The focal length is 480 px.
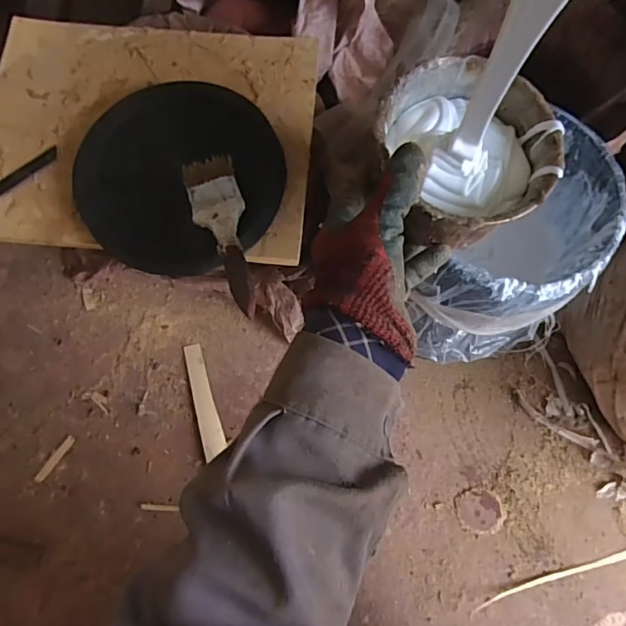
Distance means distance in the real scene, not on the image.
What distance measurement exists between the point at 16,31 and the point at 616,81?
769 millimetres

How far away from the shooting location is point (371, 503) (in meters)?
0.278

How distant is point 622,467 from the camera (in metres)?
0.676

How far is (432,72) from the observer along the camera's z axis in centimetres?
37.4

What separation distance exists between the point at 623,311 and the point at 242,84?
561 millimetres

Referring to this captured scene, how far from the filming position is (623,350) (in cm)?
63.1

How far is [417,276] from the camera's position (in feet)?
1.298

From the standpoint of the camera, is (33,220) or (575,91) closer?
(33,220)

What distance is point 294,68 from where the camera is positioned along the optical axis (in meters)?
0.557

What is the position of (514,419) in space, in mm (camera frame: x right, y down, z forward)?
(304, 160, 722)

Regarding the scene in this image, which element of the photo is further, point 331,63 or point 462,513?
point 462,513

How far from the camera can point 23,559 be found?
0.663 meters

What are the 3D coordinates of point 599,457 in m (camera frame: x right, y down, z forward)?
(0.414, 0.209, 0.692)

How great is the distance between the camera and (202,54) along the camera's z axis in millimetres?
567

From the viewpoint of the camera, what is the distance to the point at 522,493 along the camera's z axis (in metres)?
0.692

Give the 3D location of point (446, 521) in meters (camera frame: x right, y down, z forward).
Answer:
(0.191, 0.298, 0.685)

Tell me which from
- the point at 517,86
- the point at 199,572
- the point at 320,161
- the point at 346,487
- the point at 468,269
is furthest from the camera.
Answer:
the point at 320,161

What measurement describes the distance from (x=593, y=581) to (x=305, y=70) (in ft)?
2.537

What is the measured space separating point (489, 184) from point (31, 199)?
0.459 meters

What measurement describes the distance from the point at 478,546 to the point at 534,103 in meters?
0.583

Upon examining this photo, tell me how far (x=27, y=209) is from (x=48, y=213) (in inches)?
0.92

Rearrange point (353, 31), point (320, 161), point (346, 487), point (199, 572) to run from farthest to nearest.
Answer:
1. point (320, 161)
2. point (353, 31)
3. point (346, 487)
4. point (199, 572)

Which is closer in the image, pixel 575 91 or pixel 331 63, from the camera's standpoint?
pixel 331 63
